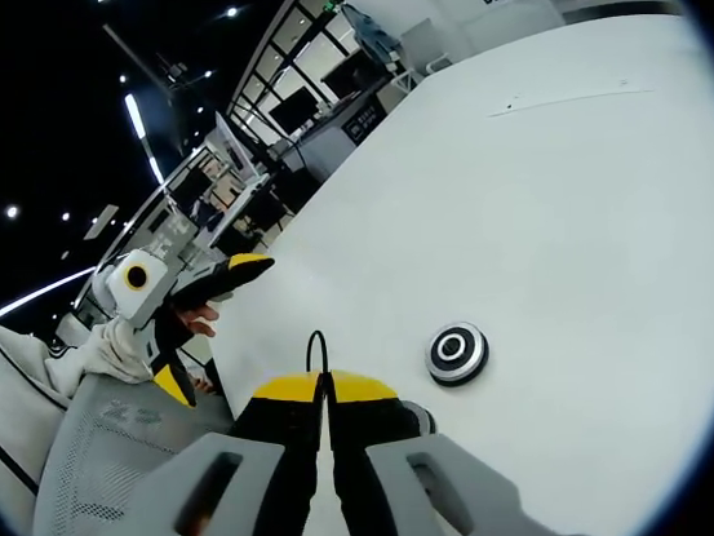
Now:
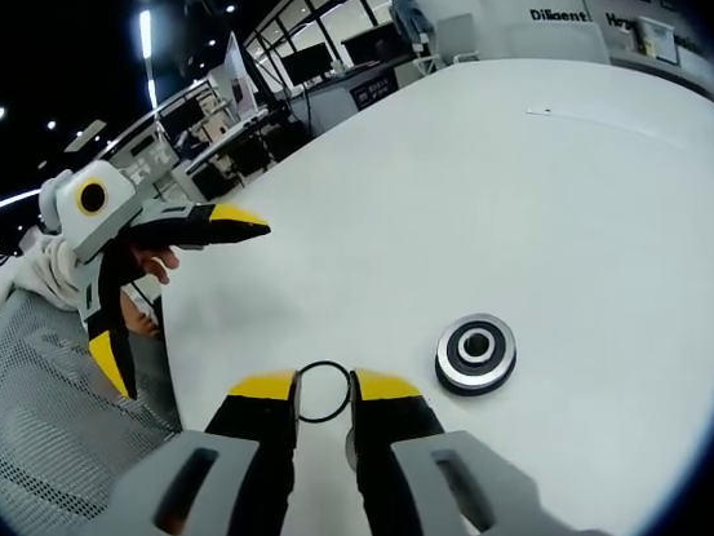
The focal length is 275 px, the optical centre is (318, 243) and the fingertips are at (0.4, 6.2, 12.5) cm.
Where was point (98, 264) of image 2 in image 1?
[152, 327]
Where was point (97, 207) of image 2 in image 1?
[141, 283]
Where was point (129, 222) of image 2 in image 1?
[169, 292]
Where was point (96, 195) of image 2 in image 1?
[138, 275]
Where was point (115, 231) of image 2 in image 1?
[160, 301]
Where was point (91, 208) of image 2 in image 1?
[137, 285]
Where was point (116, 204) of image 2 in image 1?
[156, 279]
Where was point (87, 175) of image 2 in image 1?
[128, 261]
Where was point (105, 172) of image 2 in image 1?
[141, 256]
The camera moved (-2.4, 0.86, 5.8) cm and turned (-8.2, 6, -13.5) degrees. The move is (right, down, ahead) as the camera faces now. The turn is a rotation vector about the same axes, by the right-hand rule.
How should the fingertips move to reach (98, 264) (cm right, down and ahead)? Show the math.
Same point in image 1: (152, 327)
Lens distortion: too large to triangulate
Depth by eye ≈ 16.7 cm
Right of the camera ≈ -17.5 cm
Down from the camera ≈ 1.7 cm
Offset = (right, down, depth) - fingertips = (-17.5, 1.7, 16.7) - (0.4, 6.2, 12.5) = (-17.9, -4.5, 4.2) cm
Would closing now pinch that exact spot? no
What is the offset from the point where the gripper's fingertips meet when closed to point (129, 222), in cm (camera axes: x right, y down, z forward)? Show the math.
Same point in image 1: (169, 292)
Lens distortion: too large to triangulate
Depth by eye ≈ 19.9 cm
Right of the camera ≈ -16.5 cm
Down from the camera ≈ -1.8 cm
Offset = (right, down, depth) - fingertips = (-16.5, -1.8, 19.9) - (0.4, 6.2, 12.5) = (-16.9, -8.0, 7.4) cm
Would closing now pinch that exact spot? no
